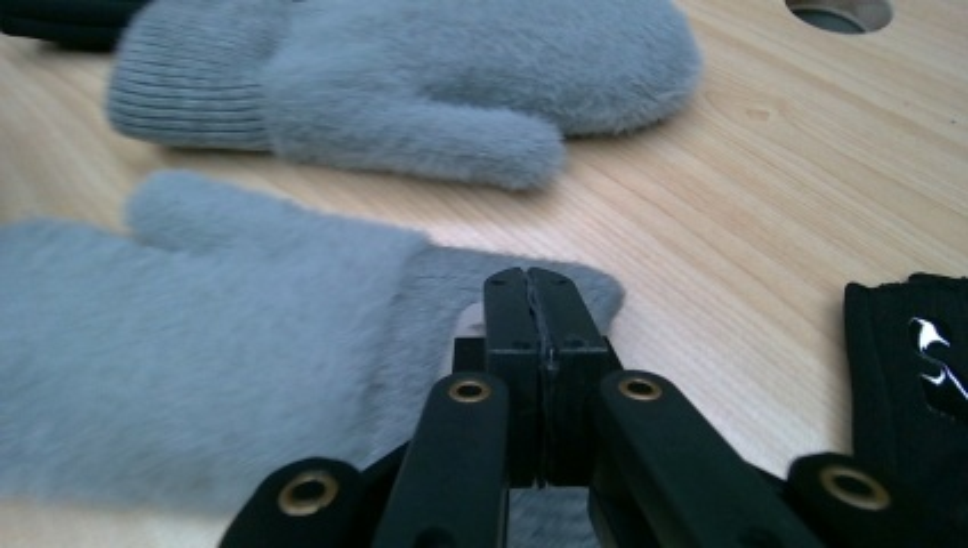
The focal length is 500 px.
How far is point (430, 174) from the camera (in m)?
0.185
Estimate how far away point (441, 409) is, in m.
0.065
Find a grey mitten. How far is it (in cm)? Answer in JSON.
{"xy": [428, 87], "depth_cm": 18.4}
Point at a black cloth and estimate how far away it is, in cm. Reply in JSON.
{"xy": [905, 318], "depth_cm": 14.9}
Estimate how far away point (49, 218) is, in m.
0.194
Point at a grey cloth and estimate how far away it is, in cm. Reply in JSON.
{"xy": [227, 339], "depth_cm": 15.1}
